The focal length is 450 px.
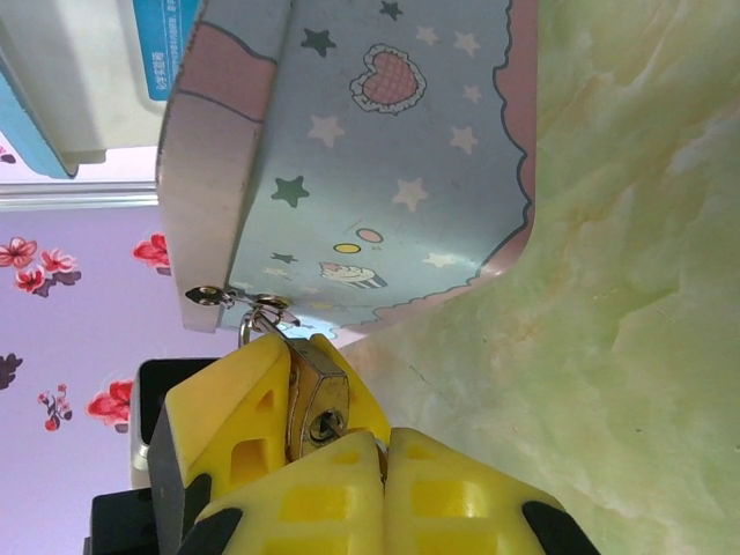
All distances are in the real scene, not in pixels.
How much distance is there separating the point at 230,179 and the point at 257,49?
2.1cm

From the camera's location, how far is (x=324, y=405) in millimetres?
110

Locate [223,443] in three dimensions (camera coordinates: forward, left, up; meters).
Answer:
(0.106, 0.035, -0.039)

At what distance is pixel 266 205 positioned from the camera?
0.082 metres

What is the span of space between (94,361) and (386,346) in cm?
66.5

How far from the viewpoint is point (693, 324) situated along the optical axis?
0.343 ft

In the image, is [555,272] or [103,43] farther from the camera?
[103,43]

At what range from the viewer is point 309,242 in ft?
0.307

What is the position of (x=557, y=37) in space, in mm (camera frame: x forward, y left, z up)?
(133, -55, 72)

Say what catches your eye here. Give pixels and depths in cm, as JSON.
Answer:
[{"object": "thin dark grey metal key", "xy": [330, 426], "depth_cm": 11.2}, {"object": "pale-blue cartoon tin", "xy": [382, 174], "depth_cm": 7.8}, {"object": "brass-gold padlock", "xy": [310, 387], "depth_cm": 10.9}]

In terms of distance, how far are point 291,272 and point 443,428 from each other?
0.142 metres

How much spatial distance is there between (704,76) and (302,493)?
118 millimetres

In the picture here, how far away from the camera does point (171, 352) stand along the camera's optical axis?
0.778 m

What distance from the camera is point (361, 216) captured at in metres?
0.081

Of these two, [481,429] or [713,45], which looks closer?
[713,45]

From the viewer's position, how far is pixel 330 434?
0.371 feet

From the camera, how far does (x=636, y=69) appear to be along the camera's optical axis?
111 mm

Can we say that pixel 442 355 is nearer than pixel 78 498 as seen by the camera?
Yes
